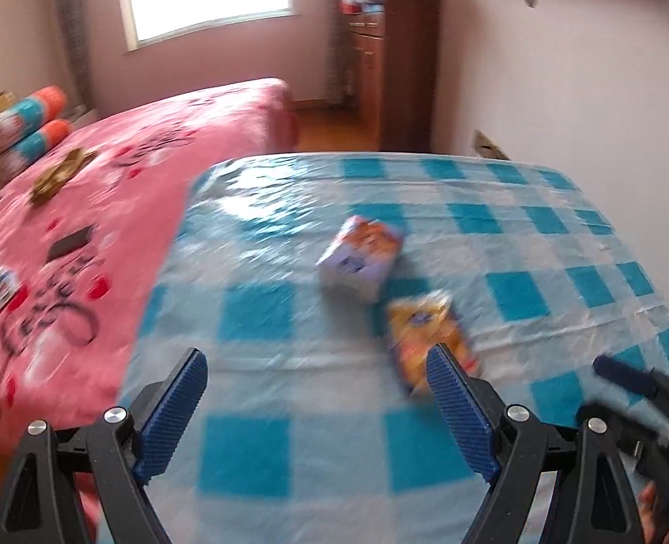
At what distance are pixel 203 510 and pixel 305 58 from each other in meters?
2.72

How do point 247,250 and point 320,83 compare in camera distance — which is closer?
point 247,250

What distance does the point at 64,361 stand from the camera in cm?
28.5

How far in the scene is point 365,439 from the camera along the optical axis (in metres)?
0.17

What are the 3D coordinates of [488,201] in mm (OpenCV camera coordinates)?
(193, -87, 349)

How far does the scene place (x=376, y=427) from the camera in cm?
17.4

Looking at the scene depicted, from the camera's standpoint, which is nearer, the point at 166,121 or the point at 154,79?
the point at 166,121

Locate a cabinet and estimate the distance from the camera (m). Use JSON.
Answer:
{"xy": [396, 72], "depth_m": 1.310}

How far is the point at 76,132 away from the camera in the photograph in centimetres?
131.6

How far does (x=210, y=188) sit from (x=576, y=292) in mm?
432

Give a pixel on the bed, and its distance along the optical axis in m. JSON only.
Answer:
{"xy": [67, 219], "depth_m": 0.555}

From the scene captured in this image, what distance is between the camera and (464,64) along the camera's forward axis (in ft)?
3.42

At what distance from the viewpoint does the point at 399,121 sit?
1.51m

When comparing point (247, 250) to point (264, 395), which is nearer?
point (264, 395)

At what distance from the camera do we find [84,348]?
304mm

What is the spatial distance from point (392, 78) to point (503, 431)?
1.65 metres

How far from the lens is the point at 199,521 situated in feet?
0.40

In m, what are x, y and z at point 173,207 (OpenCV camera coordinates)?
(-0.300, -0.120, 0.516)

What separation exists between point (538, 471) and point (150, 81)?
302.9cm
